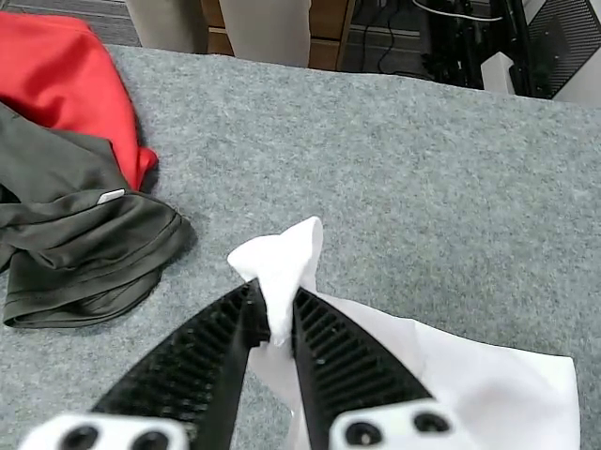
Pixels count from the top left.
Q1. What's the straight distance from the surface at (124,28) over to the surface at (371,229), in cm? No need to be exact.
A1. About 140 centimetres

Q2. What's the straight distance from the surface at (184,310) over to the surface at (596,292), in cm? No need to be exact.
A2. About 32 centimetres

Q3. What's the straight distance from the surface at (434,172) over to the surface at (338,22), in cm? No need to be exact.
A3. About 77 centimetres

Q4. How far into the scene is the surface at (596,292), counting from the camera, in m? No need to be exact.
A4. About 0.34 metres

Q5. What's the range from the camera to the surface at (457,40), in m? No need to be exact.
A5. About 1.35 metres

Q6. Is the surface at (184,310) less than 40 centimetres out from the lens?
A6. Yes

